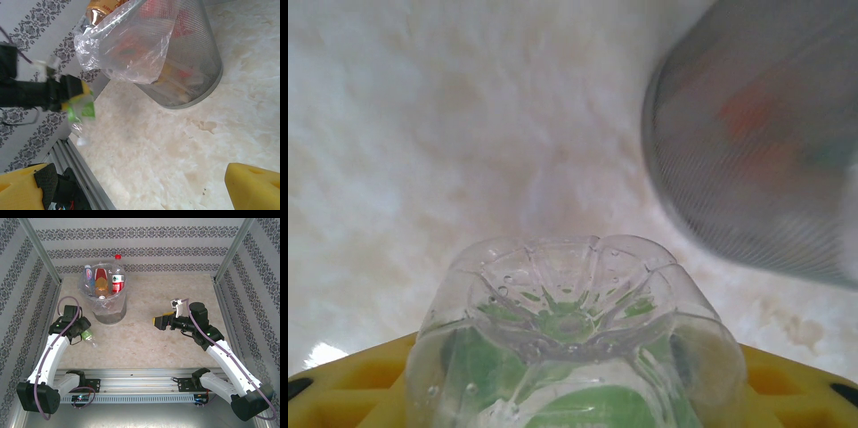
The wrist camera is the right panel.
Query: Distance of pixel (x=518, y=93) from the lens in centimetres?
Result: 25.0 cm
Query: What's the camera's distance to pixel (x=305, y=95) in centimetres?
Result: 21.4 cm
Query: Tell me the distance from the viewpoint to pixel (x=460, y=19). Report lengths in centimetres.
Result: 24.1 cm
Query: I need to know which is nearer the camera, pixel (x=333, y=181) or pixel (x=636, y=81).
Result: pixel (x=333, y=181)
Query: So how far away from us is pixel (x=630, y=193) in this picture in centimetres?
Result: 26.9 cm
Query: Does pixel (x=575, y=234) fall at a range of less than 34 cm from the camera?
Result: yes
